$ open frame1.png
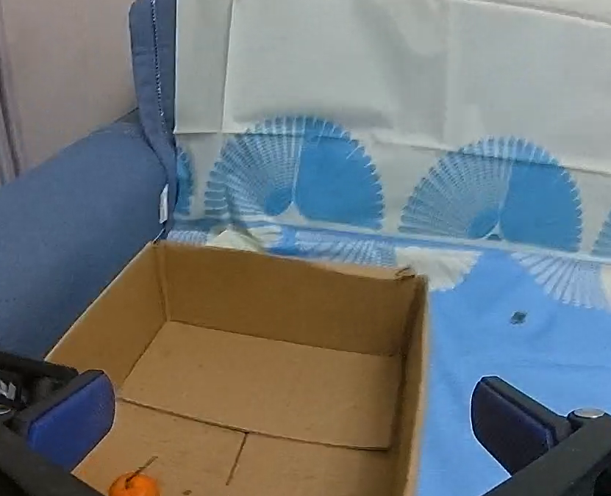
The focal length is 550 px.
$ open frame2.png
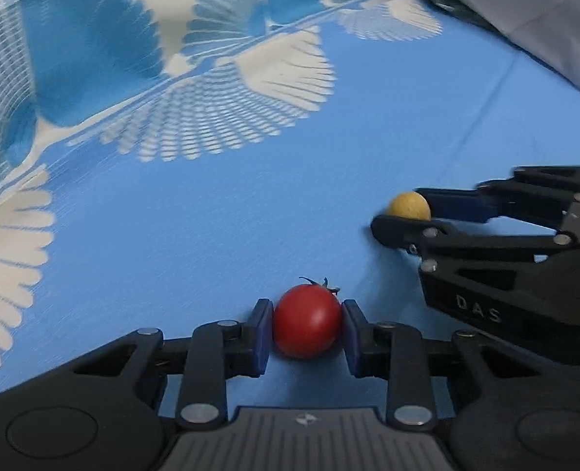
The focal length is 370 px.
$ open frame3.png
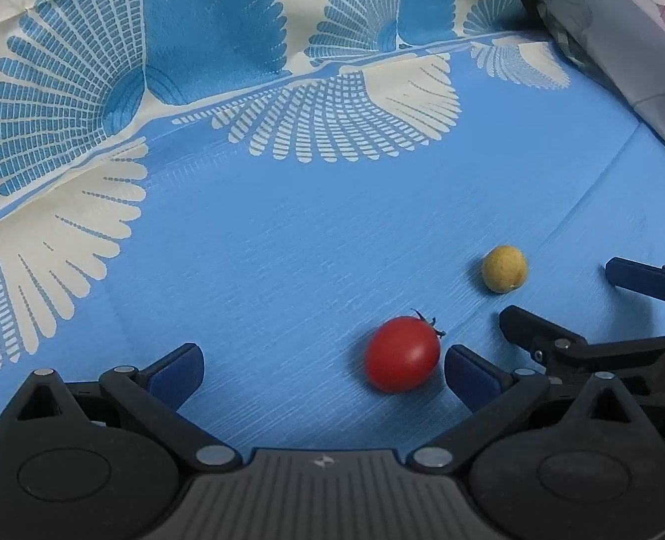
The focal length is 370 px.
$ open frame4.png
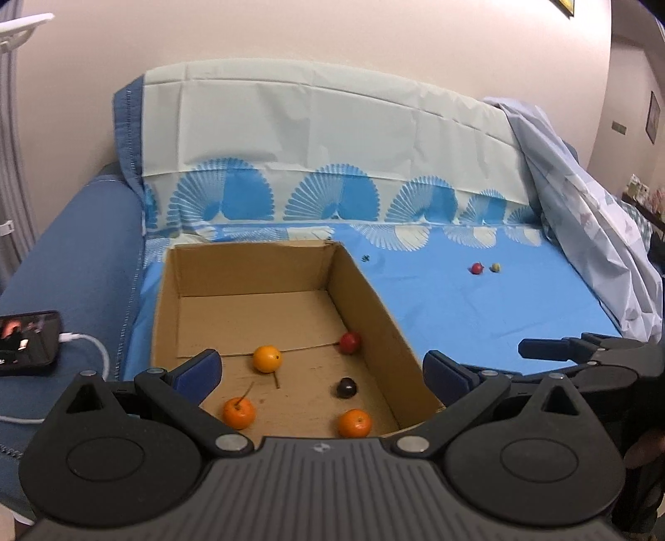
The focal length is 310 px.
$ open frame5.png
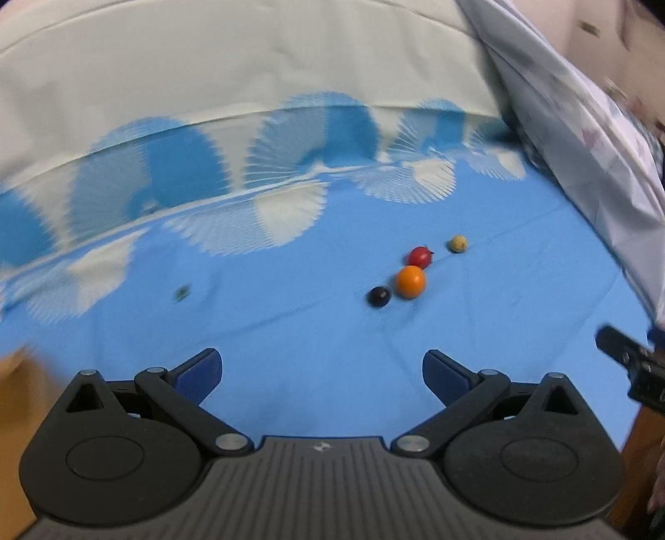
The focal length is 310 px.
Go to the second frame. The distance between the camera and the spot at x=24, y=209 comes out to 201 mm.
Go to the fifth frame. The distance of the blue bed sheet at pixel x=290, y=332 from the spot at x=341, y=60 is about 453 mm.
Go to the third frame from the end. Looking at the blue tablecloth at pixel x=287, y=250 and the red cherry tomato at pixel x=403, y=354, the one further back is the blue tablecloth.
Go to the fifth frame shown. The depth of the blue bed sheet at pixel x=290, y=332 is 331 mm.
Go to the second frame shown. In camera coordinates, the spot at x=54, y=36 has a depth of 208 mm.
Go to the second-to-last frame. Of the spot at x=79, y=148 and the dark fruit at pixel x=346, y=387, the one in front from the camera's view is the dark fruit at pixel x=346, y=387.
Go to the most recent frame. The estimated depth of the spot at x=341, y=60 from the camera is 438 mm.
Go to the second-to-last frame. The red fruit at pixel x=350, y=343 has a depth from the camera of 452 mm.
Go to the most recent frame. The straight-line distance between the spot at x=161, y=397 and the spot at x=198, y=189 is 442 mm.
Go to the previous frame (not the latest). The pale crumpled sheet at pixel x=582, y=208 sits 828 mm from the camera.
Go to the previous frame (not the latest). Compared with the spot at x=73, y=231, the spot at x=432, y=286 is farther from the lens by 295 mm.
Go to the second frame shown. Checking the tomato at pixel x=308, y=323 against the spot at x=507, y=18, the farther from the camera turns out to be the spot at x=507, y=18.
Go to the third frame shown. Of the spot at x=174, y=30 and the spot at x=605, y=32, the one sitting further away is the spot at x=605, y=32.
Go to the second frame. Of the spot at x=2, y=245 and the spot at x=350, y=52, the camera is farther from the spot at x=350, y=52.
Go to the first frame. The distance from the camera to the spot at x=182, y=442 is 461 mm.
